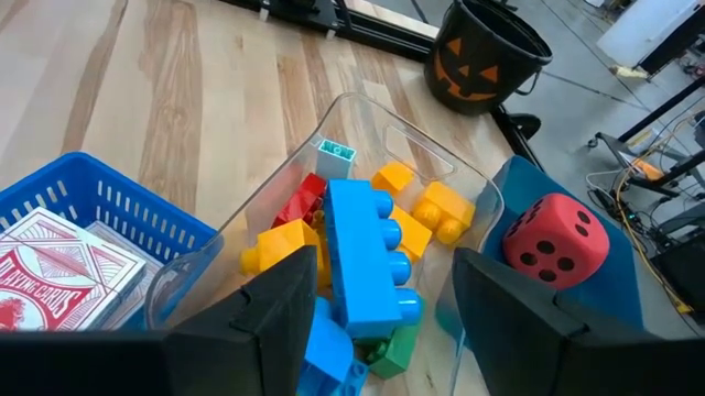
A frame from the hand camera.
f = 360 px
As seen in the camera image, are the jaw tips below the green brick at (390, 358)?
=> no
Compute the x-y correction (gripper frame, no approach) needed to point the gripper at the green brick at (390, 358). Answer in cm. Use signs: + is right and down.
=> (1.7, 14.1)
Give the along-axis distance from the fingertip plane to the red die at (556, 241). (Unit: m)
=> 0.240
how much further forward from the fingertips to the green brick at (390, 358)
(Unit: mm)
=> 105
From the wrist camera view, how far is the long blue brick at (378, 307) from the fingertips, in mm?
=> 144
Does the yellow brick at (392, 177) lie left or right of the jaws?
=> right
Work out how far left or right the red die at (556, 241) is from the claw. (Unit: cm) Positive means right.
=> 20.4
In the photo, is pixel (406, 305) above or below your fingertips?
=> below
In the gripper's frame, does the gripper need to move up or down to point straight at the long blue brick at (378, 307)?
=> down
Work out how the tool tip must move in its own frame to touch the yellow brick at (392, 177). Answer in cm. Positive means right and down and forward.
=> (3.2, 5.7, 27.7)
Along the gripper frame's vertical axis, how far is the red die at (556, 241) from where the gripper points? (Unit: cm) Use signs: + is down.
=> 11.6
